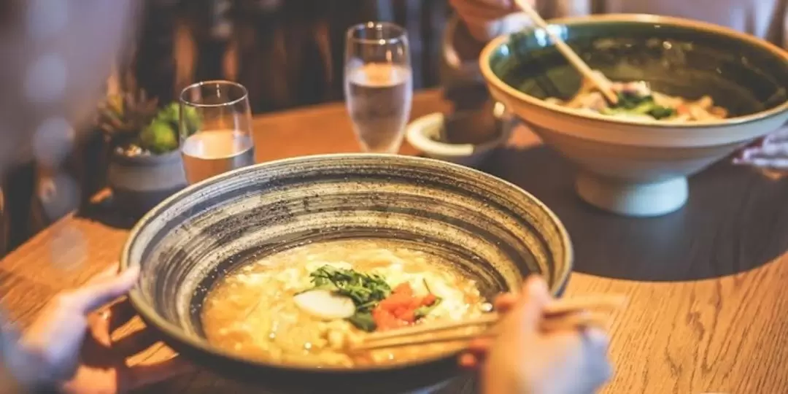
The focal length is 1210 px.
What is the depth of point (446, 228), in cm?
91.3
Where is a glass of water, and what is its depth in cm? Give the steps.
Location: (377, 85)
Edges: (376, 22), (381, 151)
Span in pixels = sqrt((381 - 376)^2 + (151 - 22)^2) = 129 px
True span: about 12.0 cm
Depth = focal length * true span / span in pixels = 1210 * 12.0 / 129 = 112.6 cm
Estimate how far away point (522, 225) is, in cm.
86.3
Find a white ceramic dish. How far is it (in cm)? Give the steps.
Location: (450, 151)
Edges: (406, 133), (505, 143)
Span in pixels = sqrt((505 - 406)^2 + (143 - 133)^2) = 100 px
True span: about 9.1 cm
Depth = focal length * true span / span in pixels = 1210 * 9.1 / 100 = 110.1 cm
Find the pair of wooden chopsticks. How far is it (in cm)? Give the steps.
Location: (489, 321)
Edges: (352, 349), (623, 304)
Span in pixels = sqrt((623 - 352)^2 + (349 - 304)^2) = 275 px
True span: about 17.3 cm
Depth = focal length * true span / span in pixels = 1210 * 17.3 / 275 = 76.1 cm
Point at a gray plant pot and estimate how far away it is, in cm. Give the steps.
Location: (144, 180)
Edges: (111, 189), (183, 169)
Span in pixels = sqrt((183 - 111)^2 + (189 - 169)^2) = 75 px
True span: about 6.4 cm
Depth = focal length * true span / span in pixels = 1210 * 6.4 / 75 = 103.3 cm
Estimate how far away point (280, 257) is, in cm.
90.7
